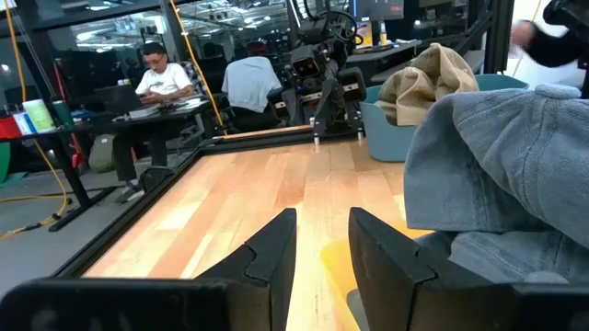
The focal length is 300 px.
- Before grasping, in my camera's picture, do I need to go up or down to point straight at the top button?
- Up
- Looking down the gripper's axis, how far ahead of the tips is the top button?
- Around 3.7 centimetres
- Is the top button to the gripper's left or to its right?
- Right
